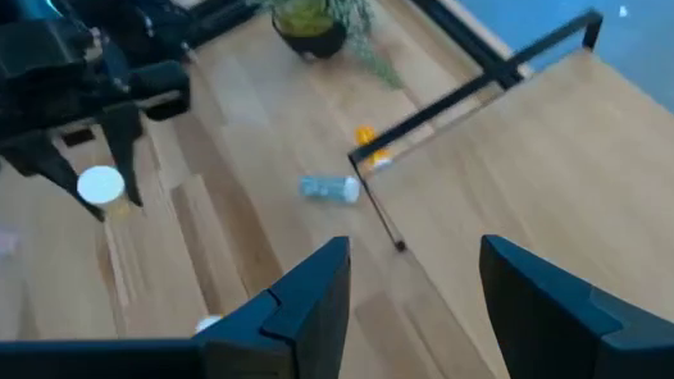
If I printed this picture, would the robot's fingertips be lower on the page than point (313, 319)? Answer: No.
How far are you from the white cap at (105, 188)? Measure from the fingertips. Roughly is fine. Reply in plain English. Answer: That's about 25 cm.
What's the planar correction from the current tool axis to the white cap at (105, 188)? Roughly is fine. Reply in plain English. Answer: Go 19 cm left and 4 cm down.
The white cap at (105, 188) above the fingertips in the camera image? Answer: Yes.
